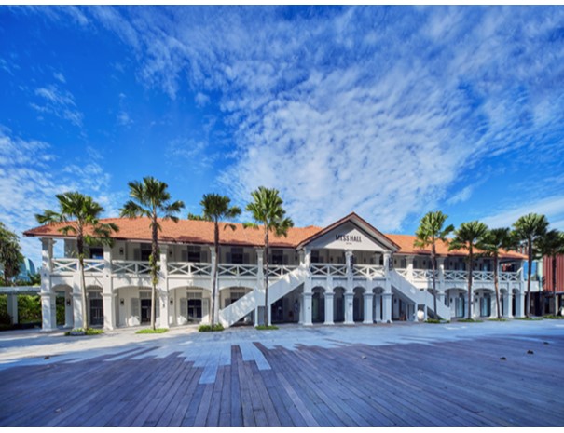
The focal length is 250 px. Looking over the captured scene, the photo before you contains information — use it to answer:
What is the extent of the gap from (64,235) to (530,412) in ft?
76.6

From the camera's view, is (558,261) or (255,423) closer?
(255,423)

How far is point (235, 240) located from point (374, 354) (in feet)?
44.8

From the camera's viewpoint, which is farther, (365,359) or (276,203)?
(276,203)

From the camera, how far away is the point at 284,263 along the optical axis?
2236cm

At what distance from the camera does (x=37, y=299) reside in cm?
2216

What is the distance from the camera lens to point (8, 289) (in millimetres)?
19781

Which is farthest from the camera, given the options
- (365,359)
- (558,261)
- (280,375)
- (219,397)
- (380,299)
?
(558,261)

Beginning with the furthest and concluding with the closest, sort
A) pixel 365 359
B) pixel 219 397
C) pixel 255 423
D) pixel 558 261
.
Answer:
pixel 558 261 > pixel 365 359 > pixel 219 397 > pixel 255 423

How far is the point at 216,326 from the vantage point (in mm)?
16922

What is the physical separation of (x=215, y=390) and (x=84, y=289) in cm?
1552

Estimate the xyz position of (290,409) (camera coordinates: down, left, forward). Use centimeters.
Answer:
(371, -16, 477)

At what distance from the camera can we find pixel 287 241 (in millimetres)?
21812

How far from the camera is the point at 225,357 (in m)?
9.24

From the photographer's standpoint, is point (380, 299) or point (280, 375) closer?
point (280, 375)

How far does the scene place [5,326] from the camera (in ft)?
61.8

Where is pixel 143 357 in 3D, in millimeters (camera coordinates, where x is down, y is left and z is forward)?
(5463, 5390, 9617)

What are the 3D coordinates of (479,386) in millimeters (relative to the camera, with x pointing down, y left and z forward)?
(4125, -4779, 5992)

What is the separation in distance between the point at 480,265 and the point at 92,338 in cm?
3628

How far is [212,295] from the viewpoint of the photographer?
18.6 m

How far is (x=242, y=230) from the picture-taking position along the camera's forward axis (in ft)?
75.6

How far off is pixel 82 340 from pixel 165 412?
43.8 feet

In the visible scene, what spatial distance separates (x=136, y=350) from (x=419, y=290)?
2222 cm
